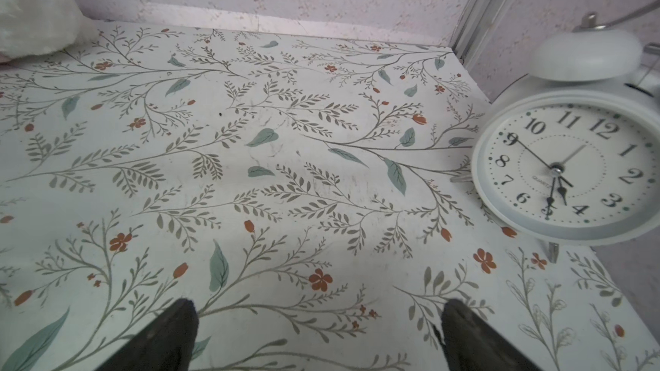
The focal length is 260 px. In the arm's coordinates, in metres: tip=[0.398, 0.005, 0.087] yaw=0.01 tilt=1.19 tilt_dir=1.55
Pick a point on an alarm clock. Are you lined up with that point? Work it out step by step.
Alarm clock: at (574, 167)
Spot straight below the gripper: (308, 351)
Gap right in the picture ≈ 0.169 m
Gap up in the picture ≈ 0.088 m
Picture right, in the arm's axes = (cos(yaw), sin(yaw)) = (cos(0.01), sin(0.01)) = (1.000, 0.010)
Picture up, in the arm's axes = (-sin(yaw), cos(yaw)) = (-0.010, 1.000)
Move = gap right × picture right + gap up × picture up = 0.169 × (1.000, 0.010) + 0.088 × (-0.010, 1.000) = (0.168, 0.090) m
New position = tip + move = (0.398, 0.005) + (0.168, 0.090) = (0.566, 0.095) m
Length of the move = √(0.168² + 0.090²) = 0.191 m
Lined up (within 0.02 m)? 0.191 ≥ 0.02, so no
